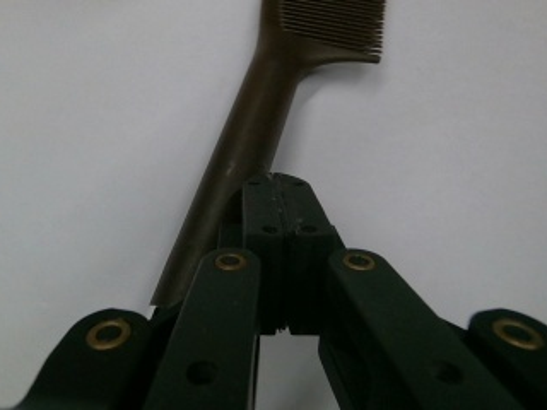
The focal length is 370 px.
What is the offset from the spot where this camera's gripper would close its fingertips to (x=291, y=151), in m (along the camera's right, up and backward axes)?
(0.004, 0.024, -0.012)

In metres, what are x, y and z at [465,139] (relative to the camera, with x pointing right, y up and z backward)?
(0.064, 0.022, -0.129)

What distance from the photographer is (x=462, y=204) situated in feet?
0.389

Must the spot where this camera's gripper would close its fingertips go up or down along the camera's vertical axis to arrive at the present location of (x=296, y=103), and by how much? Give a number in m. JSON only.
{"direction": "up", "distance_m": 0.043}

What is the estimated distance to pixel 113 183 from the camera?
0.118m

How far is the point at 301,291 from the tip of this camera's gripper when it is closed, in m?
0.037

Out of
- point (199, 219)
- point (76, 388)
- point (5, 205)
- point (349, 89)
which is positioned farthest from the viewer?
point (349, 89)

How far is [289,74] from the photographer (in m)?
0.119

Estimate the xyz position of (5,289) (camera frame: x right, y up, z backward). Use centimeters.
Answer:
(-7.8, -2.5, -10.2)

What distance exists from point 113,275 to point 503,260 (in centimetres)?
11.3

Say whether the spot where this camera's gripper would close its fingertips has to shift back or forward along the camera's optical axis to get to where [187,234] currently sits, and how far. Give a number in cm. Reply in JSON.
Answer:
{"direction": "back", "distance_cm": 2.0}

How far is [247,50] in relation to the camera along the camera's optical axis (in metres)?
0.144

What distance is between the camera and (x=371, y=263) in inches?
2.84

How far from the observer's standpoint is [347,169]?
0.402 ft

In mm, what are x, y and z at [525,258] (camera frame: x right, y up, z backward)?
(72, -16, -112)

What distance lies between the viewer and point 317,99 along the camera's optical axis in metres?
0.134

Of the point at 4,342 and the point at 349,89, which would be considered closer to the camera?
the point at 4,342

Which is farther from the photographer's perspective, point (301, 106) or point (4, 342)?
point (301, 106)

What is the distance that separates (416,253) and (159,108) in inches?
3.87

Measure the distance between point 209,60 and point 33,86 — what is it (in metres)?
0.068

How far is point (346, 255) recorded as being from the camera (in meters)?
0.074

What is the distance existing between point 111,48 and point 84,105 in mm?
29

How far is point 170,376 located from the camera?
0.046 m

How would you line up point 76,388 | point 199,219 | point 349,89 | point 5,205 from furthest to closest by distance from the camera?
point 349,89 → point 5,205 → point 199,219 → point 76,388

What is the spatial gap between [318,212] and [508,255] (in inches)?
2.57

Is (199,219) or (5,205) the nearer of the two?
(199,219)
